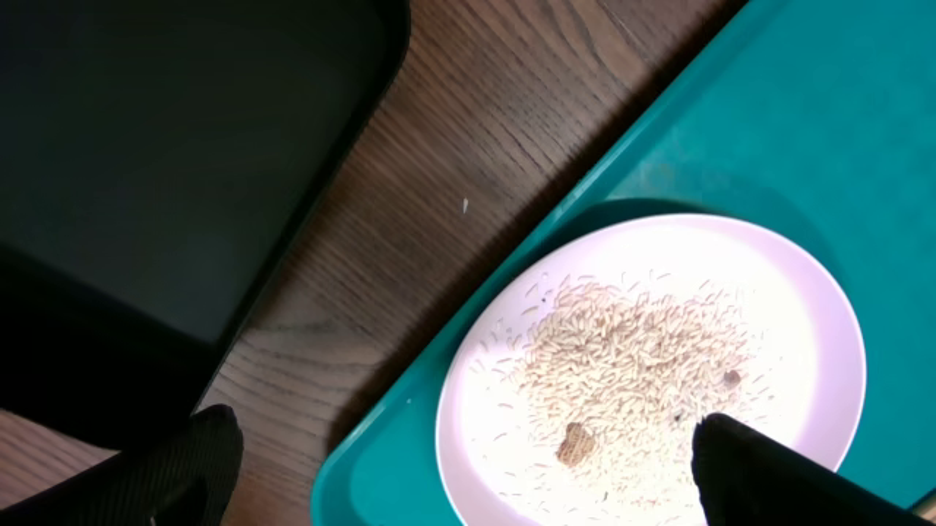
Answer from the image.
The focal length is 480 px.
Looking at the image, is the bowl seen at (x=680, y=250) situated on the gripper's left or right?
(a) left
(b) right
(b) right
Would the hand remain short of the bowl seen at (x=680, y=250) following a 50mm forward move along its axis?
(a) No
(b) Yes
(b) Yes
